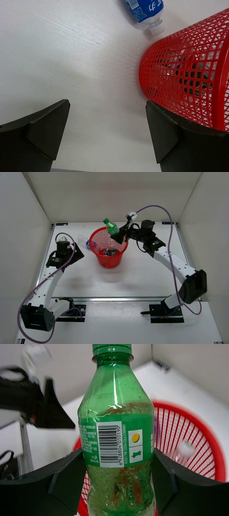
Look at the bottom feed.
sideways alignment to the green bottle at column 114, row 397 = left: 1 mm
